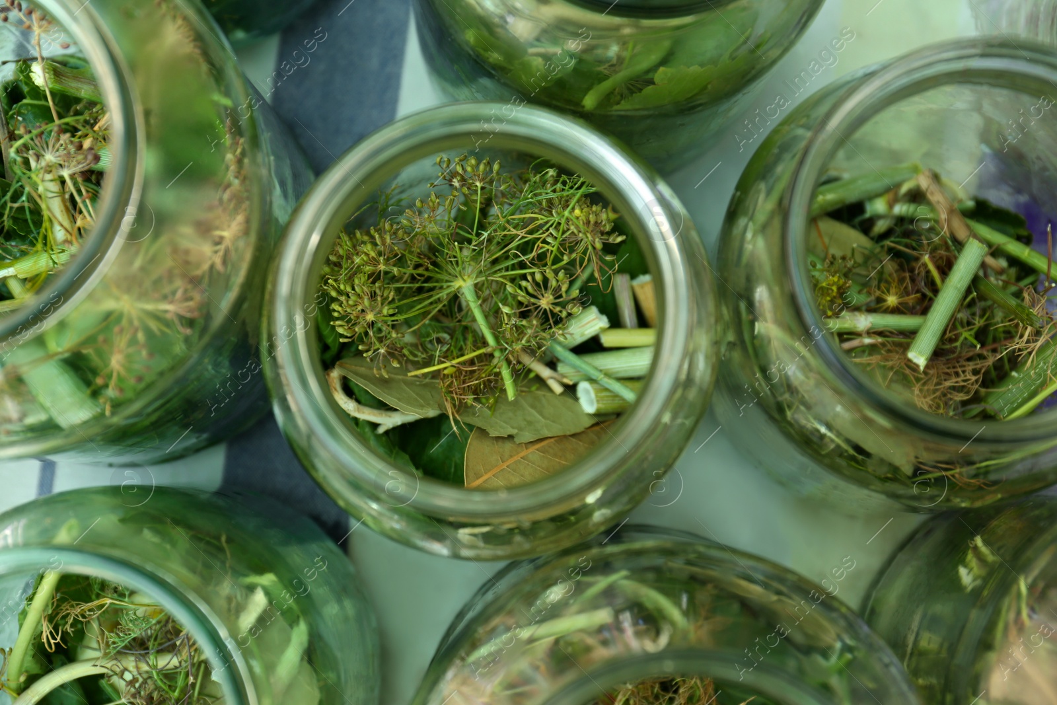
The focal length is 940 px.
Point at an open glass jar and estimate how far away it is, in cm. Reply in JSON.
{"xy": [484, 505], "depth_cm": 19.3}
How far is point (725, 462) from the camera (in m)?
0.276
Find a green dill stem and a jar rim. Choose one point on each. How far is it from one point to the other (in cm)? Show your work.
Green dill stem: at (947, 302), depth ≈ 23.5 cm
Jar rim: at (388, 165), depth ≈ 20.9 cm
Difference in the image plane ≈ 13.9 cm
Depth difference = 23.5 - 20.9 = 2.6 cm
Straight-line distance = √(difference in the image plane² + depth difference²) = √(13.9² + 2.6²) = 14.1 cm
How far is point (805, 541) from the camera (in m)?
0.275
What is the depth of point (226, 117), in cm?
21.4
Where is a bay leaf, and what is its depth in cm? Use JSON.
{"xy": [523, 458], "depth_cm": 21.8}
